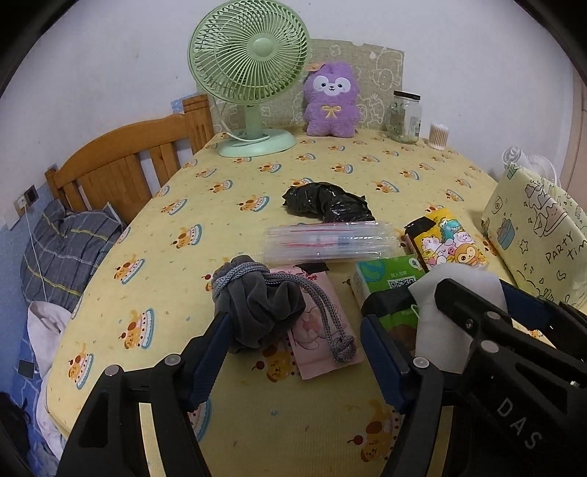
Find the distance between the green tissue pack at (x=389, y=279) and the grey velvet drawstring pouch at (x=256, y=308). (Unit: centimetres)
8.9cm
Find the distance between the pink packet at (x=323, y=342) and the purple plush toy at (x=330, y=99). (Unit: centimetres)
52.0cm
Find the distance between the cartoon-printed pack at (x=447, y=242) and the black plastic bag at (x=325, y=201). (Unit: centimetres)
11.5cm
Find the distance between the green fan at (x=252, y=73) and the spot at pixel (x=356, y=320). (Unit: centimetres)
36.9cm
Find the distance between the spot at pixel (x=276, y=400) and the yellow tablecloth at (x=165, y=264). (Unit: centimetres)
16.1cm
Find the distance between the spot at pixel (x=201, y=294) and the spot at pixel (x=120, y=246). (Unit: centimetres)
15.7cm
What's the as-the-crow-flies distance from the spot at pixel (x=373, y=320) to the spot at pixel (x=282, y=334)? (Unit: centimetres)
5.6cm
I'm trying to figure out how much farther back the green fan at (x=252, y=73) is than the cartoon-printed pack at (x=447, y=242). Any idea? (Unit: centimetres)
11.3cm
